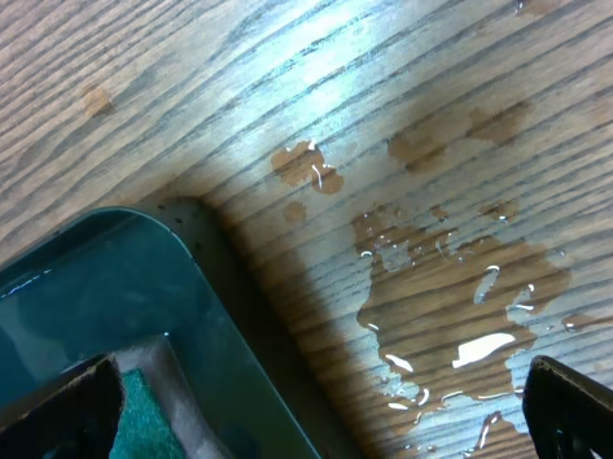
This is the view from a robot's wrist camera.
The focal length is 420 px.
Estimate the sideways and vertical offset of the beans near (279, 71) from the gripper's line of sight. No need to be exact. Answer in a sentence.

This photo doesn't show any beans.

